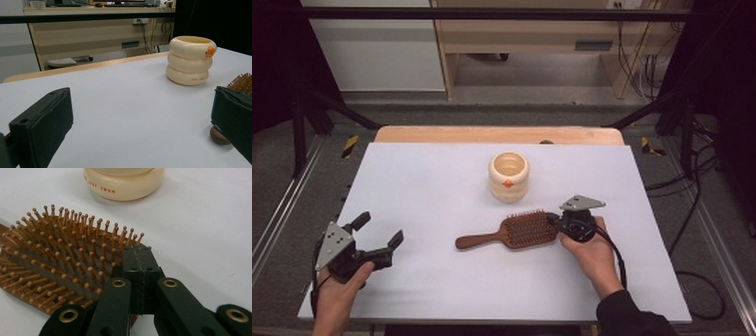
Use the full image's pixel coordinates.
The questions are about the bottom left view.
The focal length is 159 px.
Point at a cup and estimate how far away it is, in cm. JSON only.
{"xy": [124, 183], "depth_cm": 17.3}
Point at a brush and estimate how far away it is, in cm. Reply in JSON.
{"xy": [57, 266], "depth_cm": 11.7}
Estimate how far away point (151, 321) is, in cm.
11.7
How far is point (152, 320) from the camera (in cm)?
11.8
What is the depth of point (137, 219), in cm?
18.0
